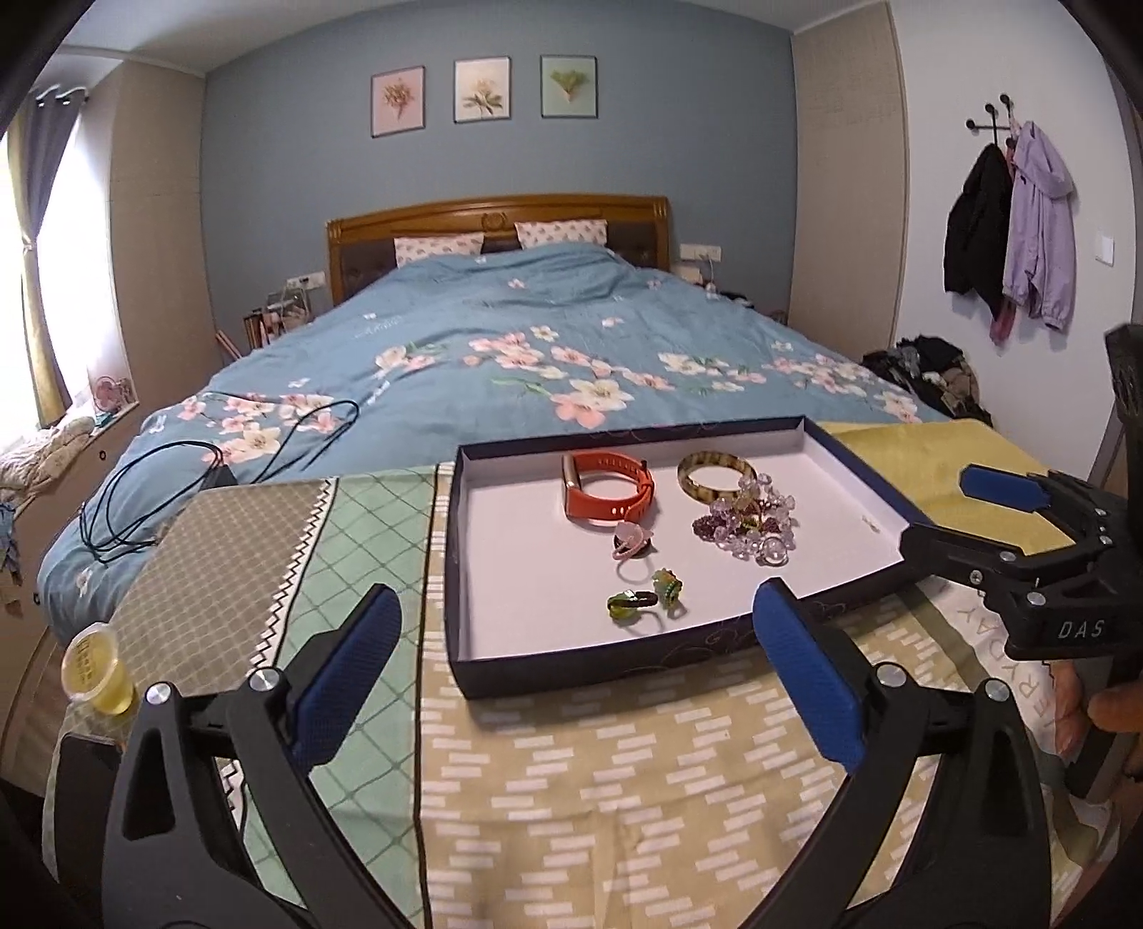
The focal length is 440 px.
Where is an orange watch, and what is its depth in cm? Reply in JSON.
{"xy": [581, 504], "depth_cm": 27.4}
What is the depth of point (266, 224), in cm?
175.2
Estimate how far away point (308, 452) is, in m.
0.57
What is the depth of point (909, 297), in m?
1.46
